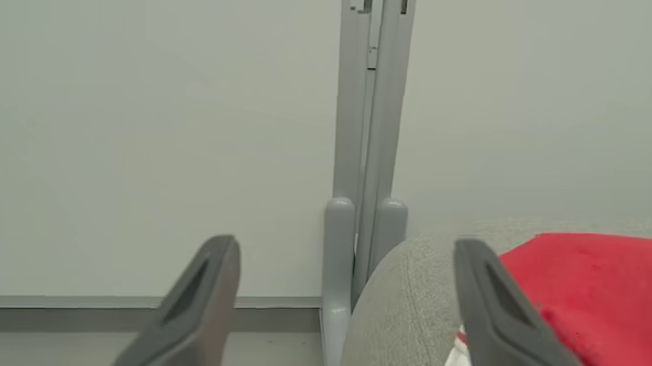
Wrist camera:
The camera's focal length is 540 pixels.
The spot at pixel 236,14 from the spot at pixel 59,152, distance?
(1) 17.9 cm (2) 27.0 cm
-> 2
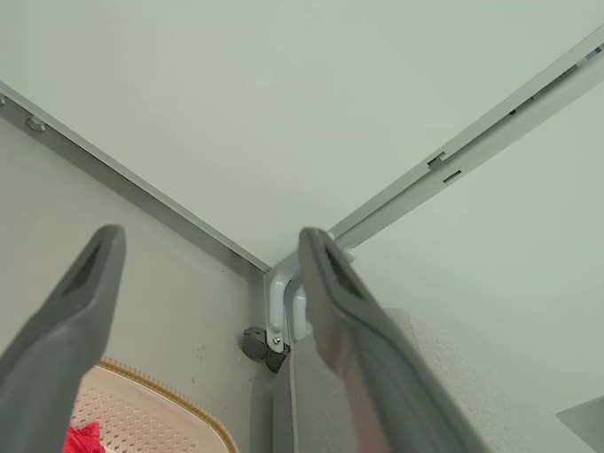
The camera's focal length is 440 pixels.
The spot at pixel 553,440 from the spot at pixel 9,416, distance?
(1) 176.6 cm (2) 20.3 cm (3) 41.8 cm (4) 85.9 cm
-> 4
